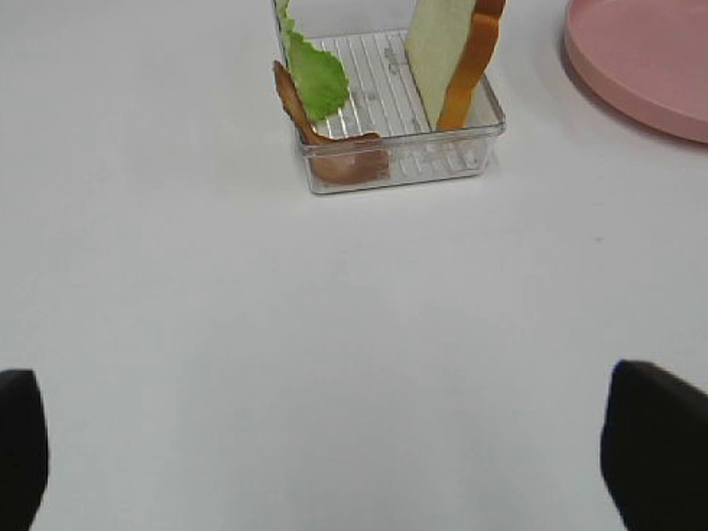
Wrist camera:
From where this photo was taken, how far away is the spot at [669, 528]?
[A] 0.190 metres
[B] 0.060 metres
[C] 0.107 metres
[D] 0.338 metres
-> C
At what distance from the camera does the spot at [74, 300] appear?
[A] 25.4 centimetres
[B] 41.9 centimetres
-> B
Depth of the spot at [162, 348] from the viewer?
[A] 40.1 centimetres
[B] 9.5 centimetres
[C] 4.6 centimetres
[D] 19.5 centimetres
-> A
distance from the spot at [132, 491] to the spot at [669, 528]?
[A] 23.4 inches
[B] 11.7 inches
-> B
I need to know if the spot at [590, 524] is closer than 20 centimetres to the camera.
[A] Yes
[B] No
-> B
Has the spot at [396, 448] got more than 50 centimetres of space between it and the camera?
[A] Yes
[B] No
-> B
